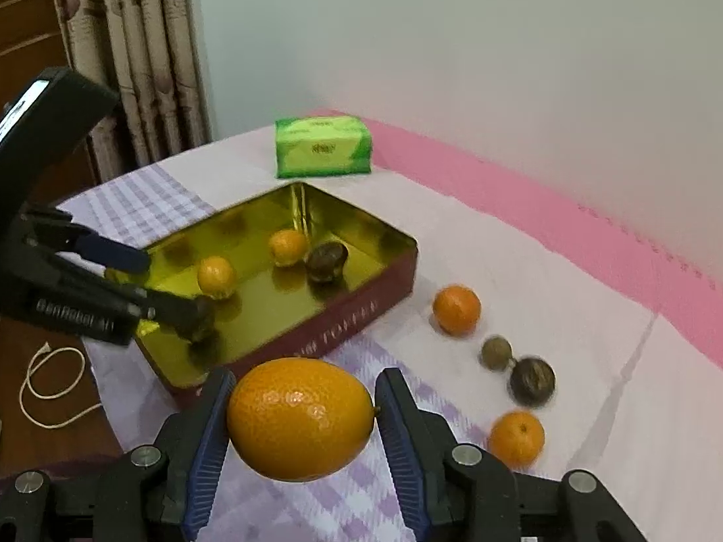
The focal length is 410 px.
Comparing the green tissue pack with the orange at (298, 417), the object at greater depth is the green tissue pack.
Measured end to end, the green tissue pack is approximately 0.130 m.
